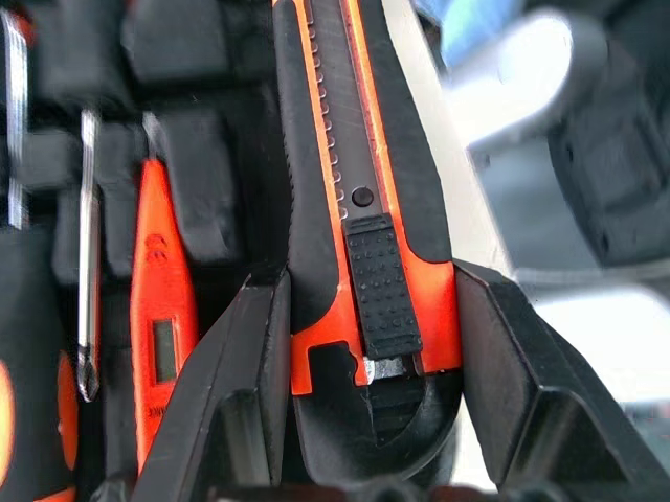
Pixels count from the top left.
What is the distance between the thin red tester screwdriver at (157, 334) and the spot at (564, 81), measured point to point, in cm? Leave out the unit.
33.0
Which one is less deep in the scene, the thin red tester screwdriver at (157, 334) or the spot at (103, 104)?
thin red tester screwdriver at (157, 334)
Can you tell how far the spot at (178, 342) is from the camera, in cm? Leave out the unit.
10.6
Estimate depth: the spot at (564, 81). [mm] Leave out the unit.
305
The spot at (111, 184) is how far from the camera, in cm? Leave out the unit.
12.4
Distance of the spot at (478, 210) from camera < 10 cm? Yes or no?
no
